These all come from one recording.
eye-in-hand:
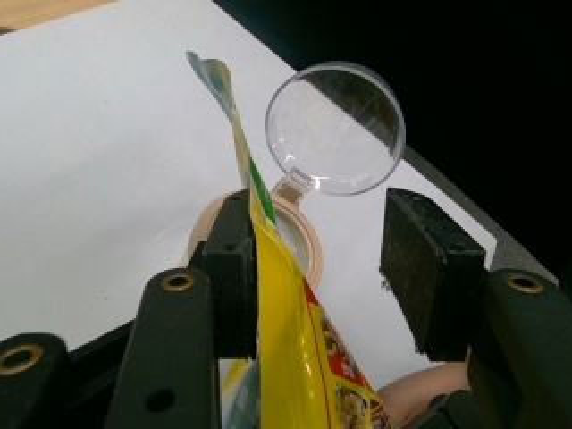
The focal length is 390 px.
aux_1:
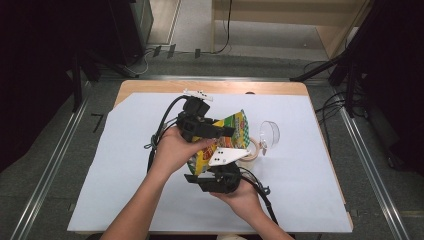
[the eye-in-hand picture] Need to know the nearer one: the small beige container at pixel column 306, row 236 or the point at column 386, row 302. The small beige container at pixel column 306, row 236
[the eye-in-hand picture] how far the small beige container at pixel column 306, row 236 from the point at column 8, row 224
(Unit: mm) 204 mm
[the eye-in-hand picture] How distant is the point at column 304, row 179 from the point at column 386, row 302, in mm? 176 mm
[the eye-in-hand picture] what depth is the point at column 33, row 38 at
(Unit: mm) 349 mm
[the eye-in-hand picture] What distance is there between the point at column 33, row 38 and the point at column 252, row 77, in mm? 214 mm
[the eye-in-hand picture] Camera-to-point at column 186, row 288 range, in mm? 71 mm
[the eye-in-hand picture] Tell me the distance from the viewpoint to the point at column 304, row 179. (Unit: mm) 246 mm
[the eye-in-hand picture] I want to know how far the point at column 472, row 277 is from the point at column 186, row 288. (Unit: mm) 55 mm
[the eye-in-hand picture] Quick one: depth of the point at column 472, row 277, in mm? 76 mm
